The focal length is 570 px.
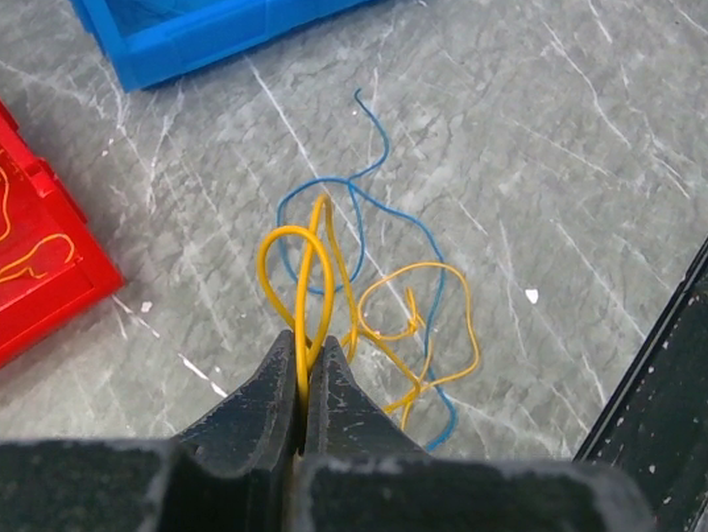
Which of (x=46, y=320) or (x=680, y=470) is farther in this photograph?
(x=680, y=470)

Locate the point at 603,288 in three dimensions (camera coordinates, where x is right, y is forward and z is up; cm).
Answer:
(16.3, 37.6, -1.5)

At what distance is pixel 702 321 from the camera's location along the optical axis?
37.0cm

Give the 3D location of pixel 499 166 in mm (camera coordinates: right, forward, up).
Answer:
(103, 411, 70)

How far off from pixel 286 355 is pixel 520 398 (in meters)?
0.254

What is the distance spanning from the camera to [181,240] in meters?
0.369

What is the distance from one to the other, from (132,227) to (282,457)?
0.330m

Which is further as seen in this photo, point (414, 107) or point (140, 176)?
point (414, 107)

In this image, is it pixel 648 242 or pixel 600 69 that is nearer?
pixel 648 242

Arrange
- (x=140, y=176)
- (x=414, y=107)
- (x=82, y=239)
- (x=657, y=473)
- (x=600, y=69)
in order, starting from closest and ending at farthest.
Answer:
1. (x=82, y=239)
2. (x=657, y=473)
3. (x=140, y=176)
4. (x=414, y=107)
5. (x=600, y=69)

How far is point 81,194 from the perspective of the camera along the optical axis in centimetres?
37.8

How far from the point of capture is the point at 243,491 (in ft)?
0.144

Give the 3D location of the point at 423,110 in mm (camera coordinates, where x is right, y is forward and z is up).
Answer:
(51, 427, 115)

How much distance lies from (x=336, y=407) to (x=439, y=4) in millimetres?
456

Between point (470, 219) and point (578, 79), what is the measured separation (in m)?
0.161

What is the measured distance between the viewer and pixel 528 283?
1.227 feet

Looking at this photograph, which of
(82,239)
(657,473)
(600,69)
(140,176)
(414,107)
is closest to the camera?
(82,239)

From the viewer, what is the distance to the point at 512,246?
1.261ft

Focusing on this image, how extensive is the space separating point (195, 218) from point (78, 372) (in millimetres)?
121

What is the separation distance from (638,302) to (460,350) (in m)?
0.125

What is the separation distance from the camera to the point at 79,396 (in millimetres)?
322

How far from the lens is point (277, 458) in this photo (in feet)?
0.235

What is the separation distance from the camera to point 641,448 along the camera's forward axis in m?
0.333
